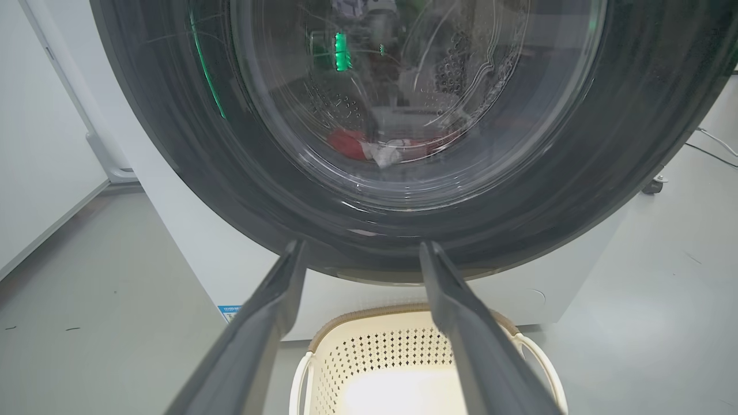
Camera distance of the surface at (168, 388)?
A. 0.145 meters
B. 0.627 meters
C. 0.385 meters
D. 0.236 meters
C
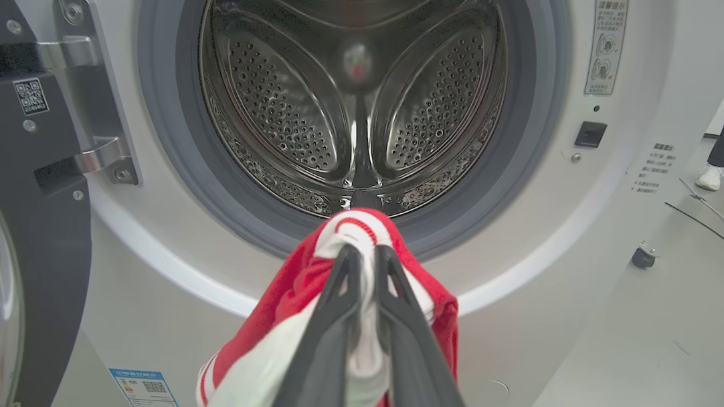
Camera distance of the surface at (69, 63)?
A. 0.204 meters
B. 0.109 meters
A
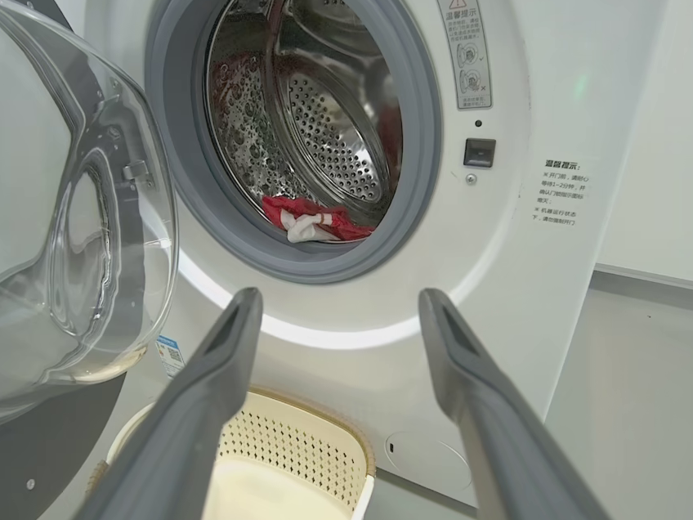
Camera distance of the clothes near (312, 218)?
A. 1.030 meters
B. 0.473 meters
B
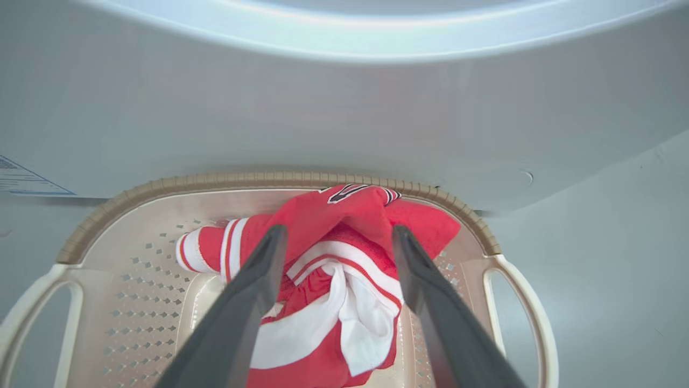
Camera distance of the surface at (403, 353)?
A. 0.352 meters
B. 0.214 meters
B
